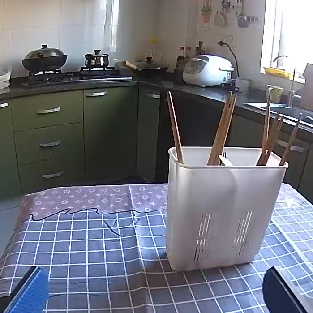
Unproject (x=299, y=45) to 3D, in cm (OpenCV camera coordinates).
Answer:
(89.9, -73.5, 149.0)

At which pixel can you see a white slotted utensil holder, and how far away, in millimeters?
[225,216], 325 millimeters

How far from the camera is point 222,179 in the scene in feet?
0.994

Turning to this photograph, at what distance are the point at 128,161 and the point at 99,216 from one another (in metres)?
1.635

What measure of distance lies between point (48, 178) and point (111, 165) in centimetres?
47.7

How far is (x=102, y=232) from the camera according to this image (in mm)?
427

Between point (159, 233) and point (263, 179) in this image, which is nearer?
point (263, 179)

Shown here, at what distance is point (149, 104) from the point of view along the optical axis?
182.1 cm

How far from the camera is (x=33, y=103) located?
61.57 inches

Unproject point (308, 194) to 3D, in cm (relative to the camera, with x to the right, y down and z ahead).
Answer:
(57.2, 12.5, 92.0)

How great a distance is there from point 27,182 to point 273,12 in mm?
2018

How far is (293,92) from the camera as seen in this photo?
142.5 centimetres

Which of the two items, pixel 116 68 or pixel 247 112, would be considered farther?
pixel 116 68

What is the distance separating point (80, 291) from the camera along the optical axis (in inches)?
12.13

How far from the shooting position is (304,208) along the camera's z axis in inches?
21.00

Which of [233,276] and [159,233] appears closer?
[233,276]

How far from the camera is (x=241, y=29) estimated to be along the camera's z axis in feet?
5.650

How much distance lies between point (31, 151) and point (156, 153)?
2.721 feet
